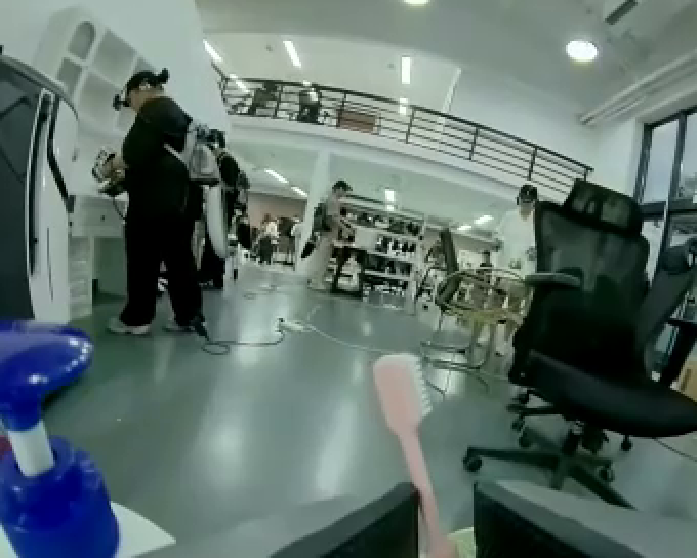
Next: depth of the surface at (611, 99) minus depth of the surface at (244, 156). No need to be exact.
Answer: -2.2m
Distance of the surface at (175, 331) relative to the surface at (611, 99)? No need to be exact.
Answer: 7.0m
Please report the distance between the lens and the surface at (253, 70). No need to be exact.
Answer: 6.5m
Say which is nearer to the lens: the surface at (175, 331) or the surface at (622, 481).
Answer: The surface at (622, 481)
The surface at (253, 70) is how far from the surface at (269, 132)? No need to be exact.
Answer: 2.3m
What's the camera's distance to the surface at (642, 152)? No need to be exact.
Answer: 3.9m
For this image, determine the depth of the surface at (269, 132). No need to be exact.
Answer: 5.6m
